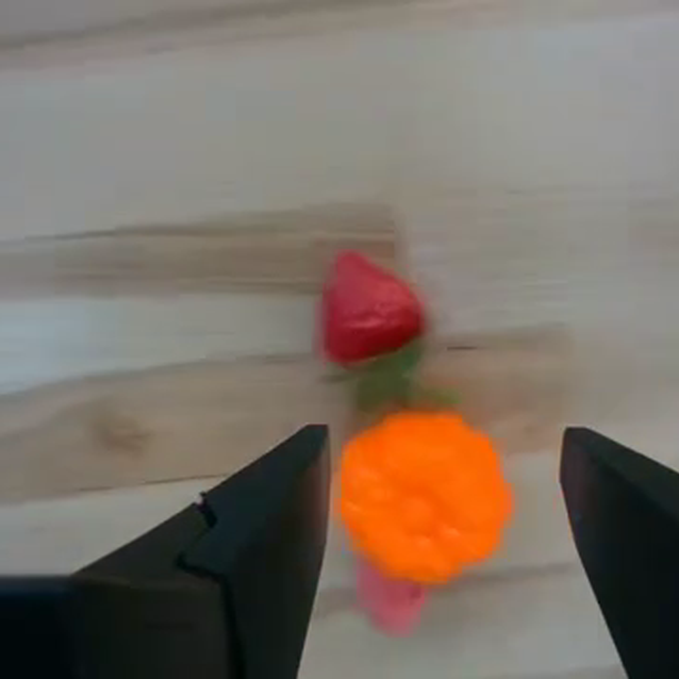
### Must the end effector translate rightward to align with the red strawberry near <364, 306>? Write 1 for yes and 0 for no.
0

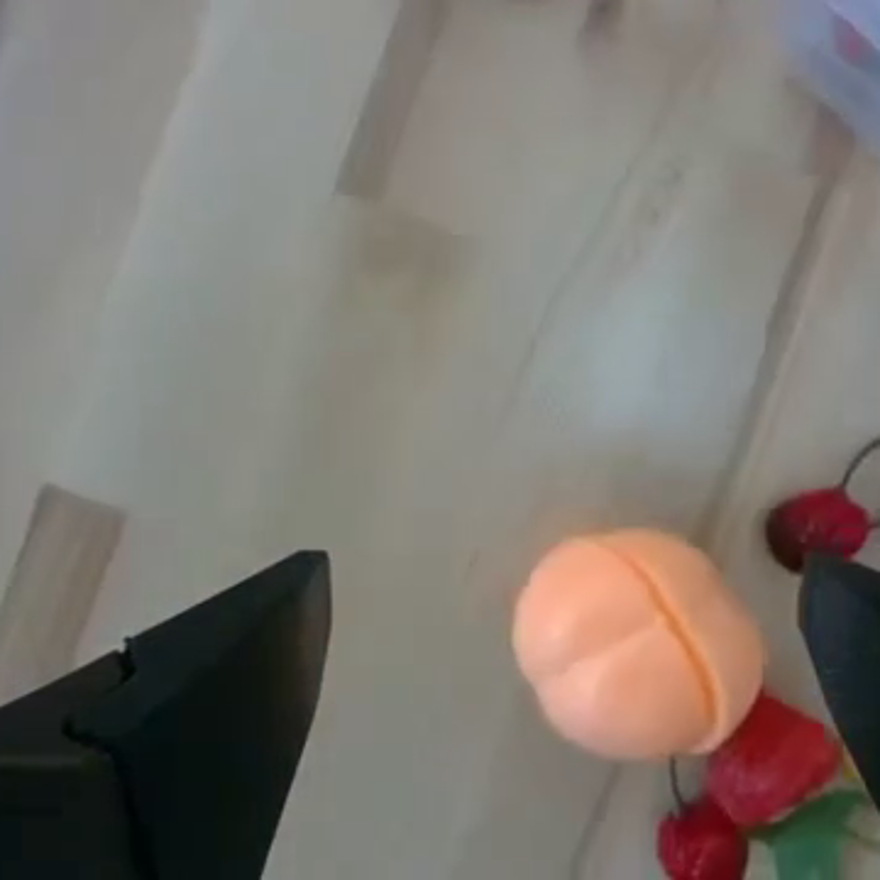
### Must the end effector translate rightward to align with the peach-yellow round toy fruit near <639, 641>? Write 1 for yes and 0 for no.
1

